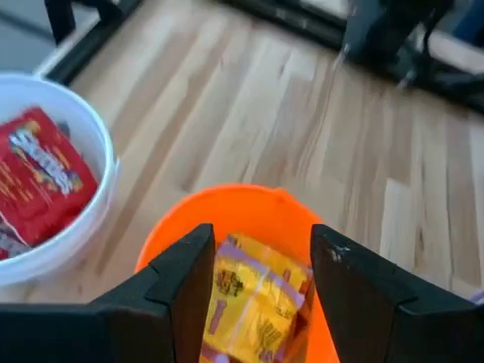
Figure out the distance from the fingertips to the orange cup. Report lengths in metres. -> about 0.148 m
